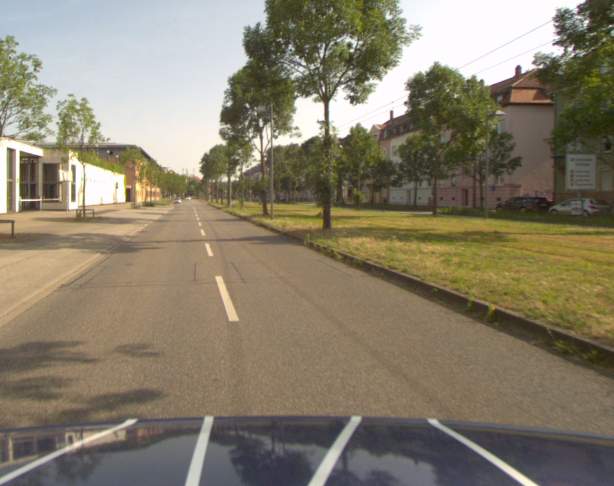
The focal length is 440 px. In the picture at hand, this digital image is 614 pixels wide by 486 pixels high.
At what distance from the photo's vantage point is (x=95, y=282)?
833 centimetres

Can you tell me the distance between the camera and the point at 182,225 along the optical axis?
23.5 metres

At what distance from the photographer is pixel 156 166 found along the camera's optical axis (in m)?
71.4

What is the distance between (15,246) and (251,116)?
1601 cm

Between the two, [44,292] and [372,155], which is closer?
[44,292]

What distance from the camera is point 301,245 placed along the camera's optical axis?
46.9 feet

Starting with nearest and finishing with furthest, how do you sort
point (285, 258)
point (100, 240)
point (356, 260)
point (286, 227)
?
point (356, 260) → point (285, 258) → point (100, 240) → point (286, 227)

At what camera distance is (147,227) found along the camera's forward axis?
22.4m

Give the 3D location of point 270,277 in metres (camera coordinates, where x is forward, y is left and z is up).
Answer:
(8.98, 0.85, -0.68)

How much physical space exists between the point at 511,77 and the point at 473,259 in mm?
62593

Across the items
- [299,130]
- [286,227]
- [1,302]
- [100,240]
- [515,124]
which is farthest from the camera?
[515,124]

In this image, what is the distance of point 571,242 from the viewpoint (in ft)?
51.4

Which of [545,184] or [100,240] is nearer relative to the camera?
[100,240]

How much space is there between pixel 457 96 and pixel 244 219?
15009mm

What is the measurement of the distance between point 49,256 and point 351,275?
7.92m

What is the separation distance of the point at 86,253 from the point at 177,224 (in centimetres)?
1275

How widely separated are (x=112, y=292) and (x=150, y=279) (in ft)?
4.11

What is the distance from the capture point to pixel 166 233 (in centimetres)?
1885

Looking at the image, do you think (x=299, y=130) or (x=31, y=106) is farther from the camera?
(x=299, y=130)

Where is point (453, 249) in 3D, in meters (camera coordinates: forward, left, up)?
(12.77, -3.64, -0.11)

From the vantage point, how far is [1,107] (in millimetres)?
11218

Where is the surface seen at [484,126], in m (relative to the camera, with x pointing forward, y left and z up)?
(27.41, -9.64, 6.82)

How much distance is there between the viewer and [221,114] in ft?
90.2
